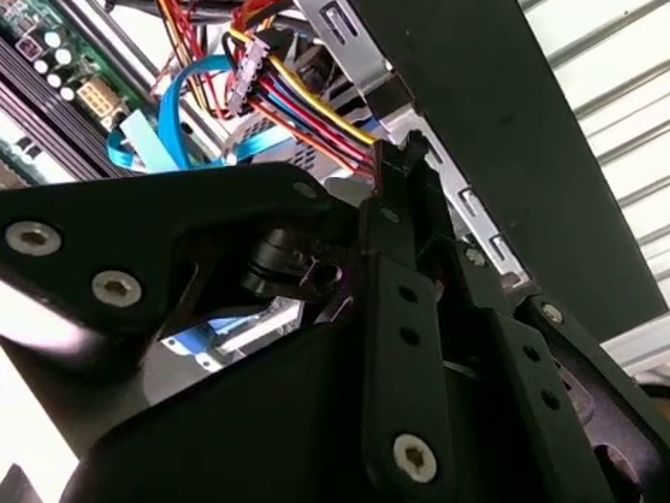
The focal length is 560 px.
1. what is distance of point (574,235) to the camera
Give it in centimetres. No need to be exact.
18cm
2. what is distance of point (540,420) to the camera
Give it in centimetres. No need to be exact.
8cm
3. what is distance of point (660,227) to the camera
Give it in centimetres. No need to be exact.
38cm
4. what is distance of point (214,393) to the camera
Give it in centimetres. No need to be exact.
7cm
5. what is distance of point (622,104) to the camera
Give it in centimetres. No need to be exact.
33cm
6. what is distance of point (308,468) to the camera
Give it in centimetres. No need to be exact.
7cm
